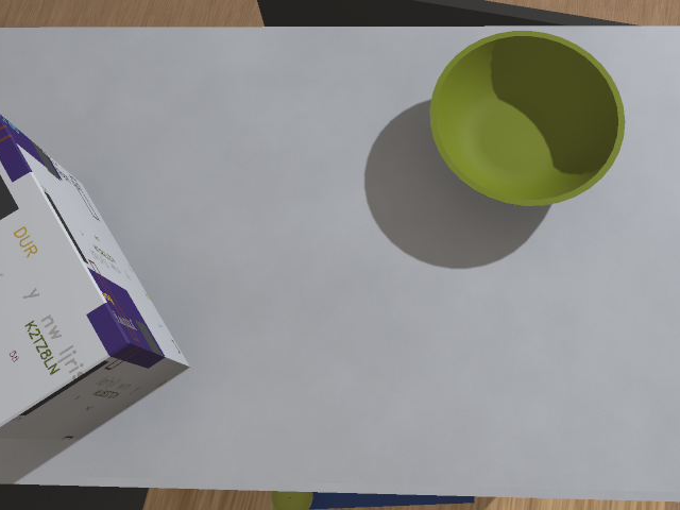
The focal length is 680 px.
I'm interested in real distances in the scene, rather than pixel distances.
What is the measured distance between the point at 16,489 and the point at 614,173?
997mm

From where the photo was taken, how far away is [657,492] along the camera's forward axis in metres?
0.29

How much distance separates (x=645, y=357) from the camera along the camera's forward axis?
1.015 feet

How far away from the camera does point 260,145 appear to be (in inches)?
13.80

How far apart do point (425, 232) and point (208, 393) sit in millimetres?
129

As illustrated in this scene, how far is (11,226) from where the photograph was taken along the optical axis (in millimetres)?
261

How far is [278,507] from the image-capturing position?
0.97m

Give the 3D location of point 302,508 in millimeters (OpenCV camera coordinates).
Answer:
(-54, 362, 969)

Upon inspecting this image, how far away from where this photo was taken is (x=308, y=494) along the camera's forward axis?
977 mm

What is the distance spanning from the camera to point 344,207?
338mm

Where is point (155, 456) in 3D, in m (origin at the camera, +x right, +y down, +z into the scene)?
(-0.084, 0.092, 0.312)

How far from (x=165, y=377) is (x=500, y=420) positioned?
154 mm

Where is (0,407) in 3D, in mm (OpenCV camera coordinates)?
(-120, 54, 243)

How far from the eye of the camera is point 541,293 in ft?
1.05

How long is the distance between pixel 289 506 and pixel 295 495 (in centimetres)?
1.7

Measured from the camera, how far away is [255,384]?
31.8cm
